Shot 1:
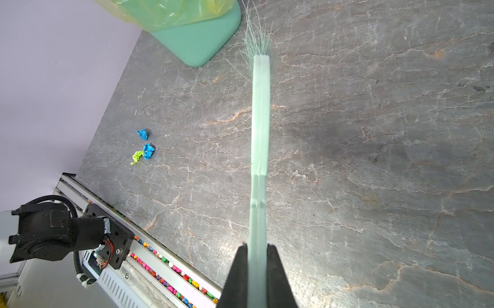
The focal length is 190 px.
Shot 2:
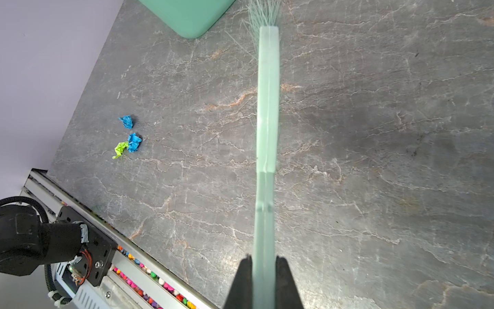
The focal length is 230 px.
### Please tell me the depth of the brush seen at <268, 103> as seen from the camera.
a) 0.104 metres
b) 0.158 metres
a) 0.104 metres

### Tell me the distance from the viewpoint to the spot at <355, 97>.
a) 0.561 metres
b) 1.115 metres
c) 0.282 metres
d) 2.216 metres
c) 0.282 metres

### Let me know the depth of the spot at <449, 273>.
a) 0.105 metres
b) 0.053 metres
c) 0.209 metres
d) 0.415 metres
c) 0.209 metres

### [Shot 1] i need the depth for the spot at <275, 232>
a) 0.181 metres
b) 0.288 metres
b) 0.288 metres

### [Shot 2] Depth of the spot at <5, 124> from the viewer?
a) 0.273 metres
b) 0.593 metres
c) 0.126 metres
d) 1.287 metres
b) 0.593 metres

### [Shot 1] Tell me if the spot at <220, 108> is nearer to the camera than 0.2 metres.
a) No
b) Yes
a) No

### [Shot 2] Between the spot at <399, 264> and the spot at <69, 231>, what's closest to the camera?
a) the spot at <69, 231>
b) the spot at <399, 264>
b) the spot at <399, 264>

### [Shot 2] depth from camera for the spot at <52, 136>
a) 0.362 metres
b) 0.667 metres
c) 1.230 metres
b) 0.667 metres

